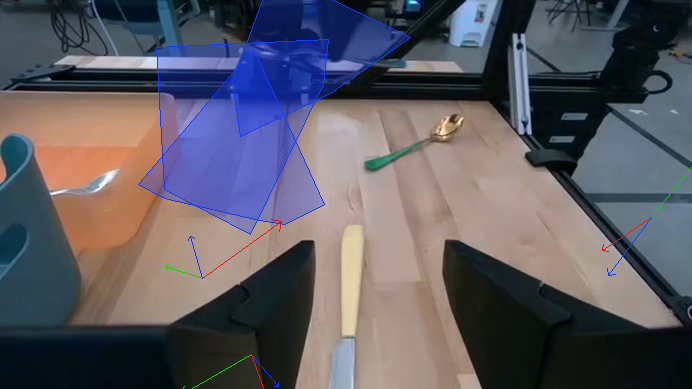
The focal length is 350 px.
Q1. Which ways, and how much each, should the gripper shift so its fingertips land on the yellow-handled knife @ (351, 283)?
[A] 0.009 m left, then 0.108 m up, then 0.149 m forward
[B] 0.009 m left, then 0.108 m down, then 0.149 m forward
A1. B

